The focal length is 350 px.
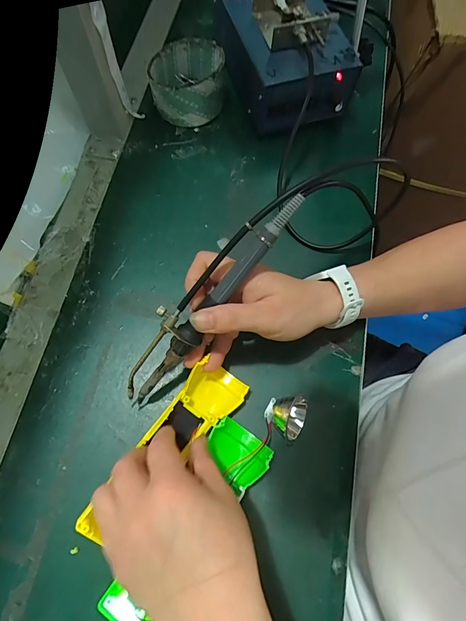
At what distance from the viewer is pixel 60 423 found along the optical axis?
313mm

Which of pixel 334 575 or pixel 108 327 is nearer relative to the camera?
pixel 334 575

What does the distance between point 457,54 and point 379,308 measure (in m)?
0.38

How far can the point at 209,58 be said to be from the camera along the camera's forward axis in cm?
42.0

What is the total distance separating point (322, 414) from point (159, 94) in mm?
382

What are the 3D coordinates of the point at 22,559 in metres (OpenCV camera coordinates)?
(-0.166, 0.196, 0.278)

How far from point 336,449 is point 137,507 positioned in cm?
18.4

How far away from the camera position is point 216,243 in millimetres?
378

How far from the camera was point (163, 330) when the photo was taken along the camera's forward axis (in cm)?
27.7

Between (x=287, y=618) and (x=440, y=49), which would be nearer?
(x=287, y=618)

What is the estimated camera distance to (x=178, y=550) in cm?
18.6

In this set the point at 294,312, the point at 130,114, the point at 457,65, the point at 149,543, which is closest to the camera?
the point at 149,543

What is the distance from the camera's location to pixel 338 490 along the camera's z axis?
0.988ft

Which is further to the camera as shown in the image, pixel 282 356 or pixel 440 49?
pixel 440 49

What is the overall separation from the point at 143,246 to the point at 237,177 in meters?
0.14

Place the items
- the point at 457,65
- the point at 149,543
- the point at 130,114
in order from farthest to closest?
the point at 457,65
the point at 130,114
the point at 149,543

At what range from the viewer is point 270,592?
0.27m

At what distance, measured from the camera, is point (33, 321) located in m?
0.34

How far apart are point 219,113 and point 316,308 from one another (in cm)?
29.9

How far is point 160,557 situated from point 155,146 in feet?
1.33

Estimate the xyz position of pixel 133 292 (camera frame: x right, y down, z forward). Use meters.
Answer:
(-0.101, -0.018, 0.357)

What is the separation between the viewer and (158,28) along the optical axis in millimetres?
473

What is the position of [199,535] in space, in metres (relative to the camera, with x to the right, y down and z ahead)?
(-0.018, 0.121, 0.190)
